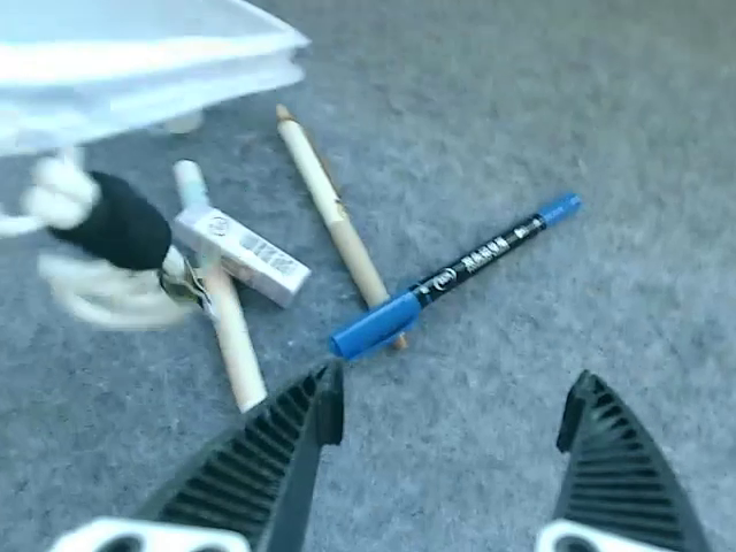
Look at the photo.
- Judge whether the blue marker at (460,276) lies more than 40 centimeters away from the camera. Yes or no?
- No
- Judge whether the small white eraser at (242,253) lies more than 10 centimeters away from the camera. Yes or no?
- Yes
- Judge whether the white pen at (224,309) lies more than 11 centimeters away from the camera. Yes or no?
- Yes
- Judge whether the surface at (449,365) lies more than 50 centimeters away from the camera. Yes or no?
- No
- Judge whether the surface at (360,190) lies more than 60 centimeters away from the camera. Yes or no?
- No
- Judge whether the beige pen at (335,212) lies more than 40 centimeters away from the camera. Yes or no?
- No
